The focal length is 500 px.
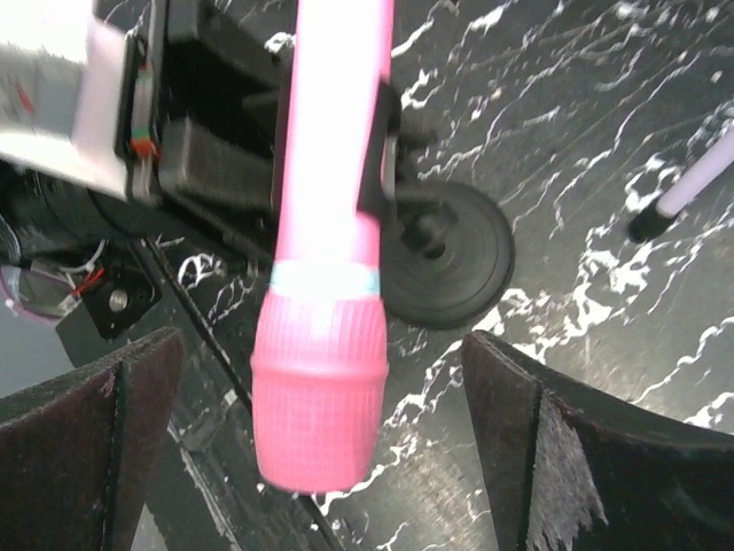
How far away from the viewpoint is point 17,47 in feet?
0.361

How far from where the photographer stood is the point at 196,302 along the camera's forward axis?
429 millimetres

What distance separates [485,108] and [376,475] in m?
0.290

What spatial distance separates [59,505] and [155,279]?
1.288 feet

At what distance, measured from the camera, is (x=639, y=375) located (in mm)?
326

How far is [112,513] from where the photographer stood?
0.331 ft

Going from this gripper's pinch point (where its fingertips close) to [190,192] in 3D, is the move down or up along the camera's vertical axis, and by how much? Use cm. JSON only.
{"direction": "up", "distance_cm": 4.6}

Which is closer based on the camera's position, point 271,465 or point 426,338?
point 271,465

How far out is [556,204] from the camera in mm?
363

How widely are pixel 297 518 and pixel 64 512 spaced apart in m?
0.316

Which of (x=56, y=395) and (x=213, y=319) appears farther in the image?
(x=213, y=319)

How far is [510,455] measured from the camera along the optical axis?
0.108 metres

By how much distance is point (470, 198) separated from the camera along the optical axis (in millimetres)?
379

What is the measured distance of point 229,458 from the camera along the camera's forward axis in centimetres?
39.2

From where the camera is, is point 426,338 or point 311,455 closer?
point 311,455

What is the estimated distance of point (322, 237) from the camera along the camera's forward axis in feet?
0.480

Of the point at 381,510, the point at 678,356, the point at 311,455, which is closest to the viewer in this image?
the point at 311,455

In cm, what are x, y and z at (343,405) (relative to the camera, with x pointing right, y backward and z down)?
(-0.7, -14.2, 3.7)

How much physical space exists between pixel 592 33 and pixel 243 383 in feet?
1.258

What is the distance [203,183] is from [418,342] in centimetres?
24.3

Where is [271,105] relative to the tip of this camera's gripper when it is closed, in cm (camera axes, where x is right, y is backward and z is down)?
(-2.5, -5.3, -8.9)

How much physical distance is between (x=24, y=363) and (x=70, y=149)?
0.429 metres

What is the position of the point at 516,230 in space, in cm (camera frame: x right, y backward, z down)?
(10.8, -36.7, -3.3)

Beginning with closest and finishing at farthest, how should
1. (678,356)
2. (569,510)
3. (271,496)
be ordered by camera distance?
(569,510) → (678,356) → (271,496)

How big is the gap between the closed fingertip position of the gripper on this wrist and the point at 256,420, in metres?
0.032

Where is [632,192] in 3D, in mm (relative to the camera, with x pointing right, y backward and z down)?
(183, -351, -58)

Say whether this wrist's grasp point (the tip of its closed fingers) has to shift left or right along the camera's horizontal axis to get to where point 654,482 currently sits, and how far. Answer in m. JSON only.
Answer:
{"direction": "right", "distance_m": 0.048}
